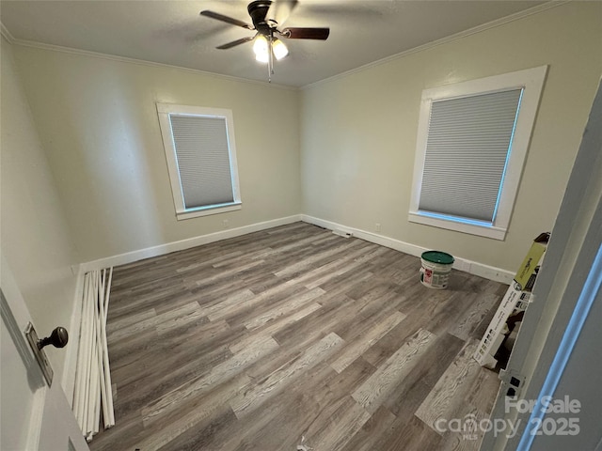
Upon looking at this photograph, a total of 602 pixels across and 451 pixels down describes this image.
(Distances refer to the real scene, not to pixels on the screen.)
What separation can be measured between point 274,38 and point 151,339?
2.81m

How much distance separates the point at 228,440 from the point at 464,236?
9.91ft

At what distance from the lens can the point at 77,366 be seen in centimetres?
163

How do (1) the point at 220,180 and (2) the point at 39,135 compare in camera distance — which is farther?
(1) the point at 220,180

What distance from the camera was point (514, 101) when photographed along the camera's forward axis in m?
2.26

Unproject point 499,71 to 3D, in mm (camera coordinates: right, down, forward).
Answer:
(1942, -1501, 2273)

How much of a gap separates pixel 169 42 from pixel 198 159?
149 cm

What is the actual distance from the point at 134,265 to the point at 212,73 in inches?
118

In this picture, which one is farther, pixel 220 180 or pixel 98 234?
pixel 220 180

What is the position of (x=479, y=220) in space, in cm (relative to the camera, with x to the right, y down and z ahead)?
(206, -6, 269)

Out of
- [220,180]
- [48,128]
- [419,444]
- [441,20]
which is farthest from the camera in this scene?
[220,180]

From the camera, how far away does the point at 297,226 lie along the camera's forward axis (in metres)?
4.78

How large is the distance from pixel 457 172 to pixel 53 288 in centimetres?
396

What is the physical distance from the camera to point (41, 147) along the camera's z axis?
2.54 metres

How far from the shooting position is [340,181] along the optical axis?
4164 mm

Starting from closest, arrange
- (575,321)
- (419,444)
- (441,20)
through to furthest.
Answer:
(575,321) → (419,444) → (441,20)

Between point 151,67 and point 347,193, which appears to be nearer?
point 151,67

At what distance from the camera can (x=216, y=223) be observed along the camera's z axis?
406cm

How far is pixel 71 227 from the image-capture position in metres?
2.85

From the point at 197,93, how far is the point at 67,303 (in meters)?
2.99

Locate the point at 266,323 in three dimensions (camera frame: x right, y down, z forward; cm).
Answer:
(-31, 89, 210)

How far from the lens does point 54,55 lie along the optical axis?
252cm

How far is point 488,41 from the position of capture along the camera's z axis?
2291mm
